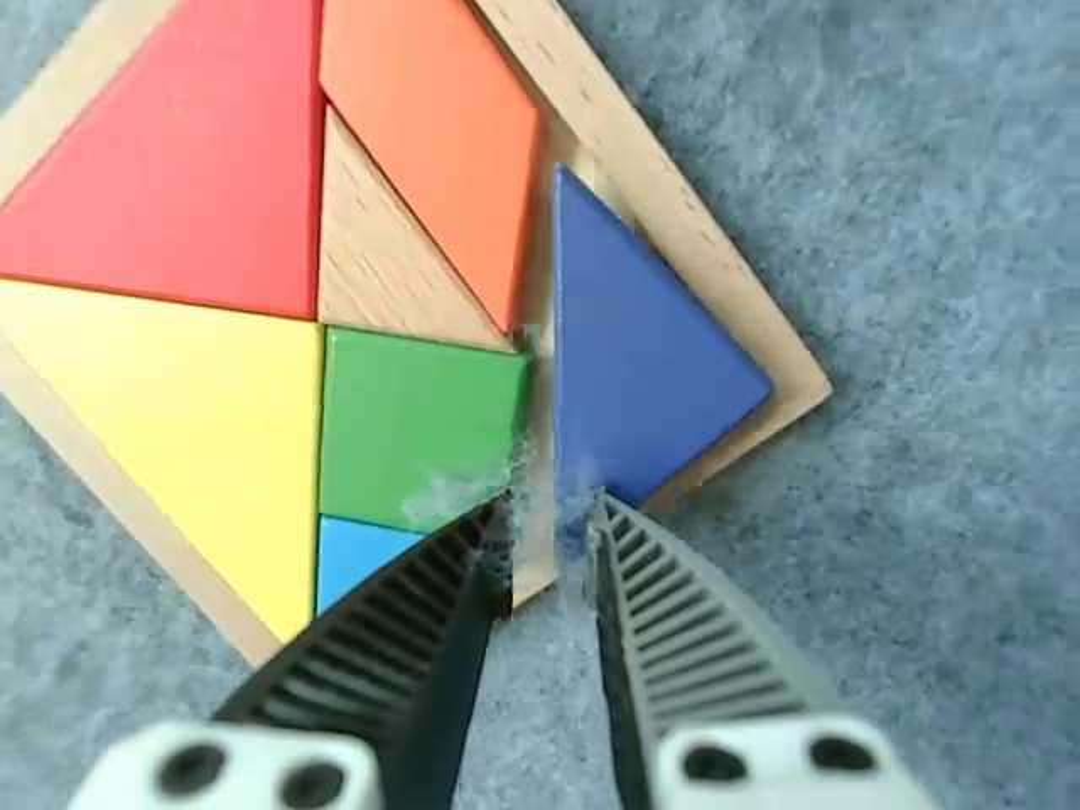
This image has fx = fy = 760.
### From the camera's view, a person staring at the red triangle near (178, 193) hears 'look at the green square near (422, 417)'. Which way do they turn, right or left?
right

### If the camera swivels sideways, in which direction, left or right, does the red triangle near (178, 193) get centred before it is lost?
left

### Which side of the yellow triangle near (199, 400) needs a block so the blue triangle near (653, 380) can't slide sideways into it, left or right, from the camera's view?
right

